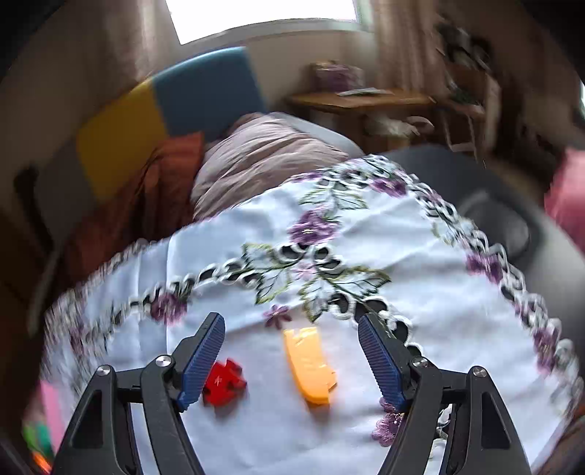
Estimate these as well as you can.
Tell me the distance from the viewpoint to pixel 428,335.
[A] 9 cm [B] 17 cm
[B]
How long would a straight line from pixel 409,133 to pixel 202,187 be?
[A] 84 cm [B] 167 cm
[A]
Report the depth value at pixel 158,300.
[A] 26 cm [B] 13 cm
[A]
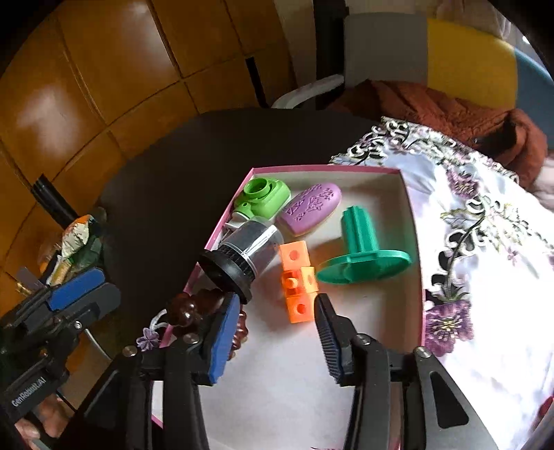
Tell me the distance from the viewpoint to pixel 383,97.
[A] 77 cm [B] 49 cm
[B]
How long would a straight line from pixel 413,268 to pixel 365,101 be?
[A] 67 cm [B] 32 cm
[A]
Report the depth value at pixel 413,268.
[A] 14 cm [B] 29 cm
[A]
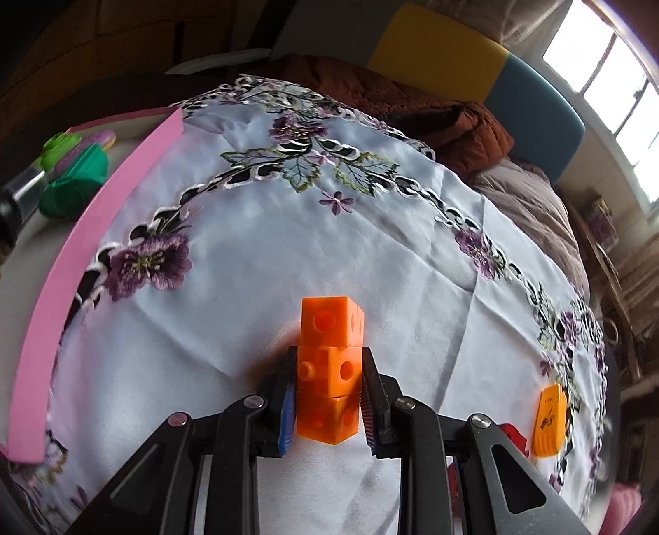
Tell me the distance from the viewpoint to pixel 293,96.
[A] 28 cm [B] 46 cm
[A]
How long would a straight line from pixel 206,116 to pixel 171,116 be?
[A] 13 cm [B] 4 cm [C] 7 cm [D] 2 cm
[C]
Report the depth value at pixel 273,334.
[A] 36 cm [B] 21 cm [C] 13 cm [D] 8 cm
[C]
